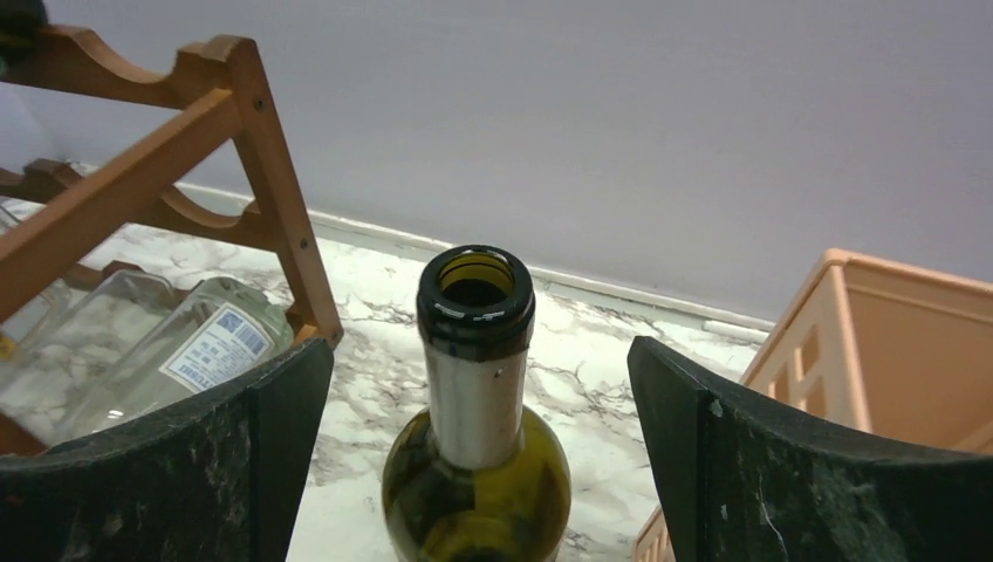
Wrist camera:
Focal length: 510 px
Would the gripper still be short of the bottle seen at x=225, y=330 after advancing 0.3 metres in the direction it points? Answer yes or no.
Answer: No.
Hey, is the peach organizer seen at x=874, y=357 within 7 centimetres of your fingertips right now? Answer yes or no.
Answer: No.
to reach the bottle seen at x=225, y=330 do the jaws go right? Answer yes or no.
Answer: No.
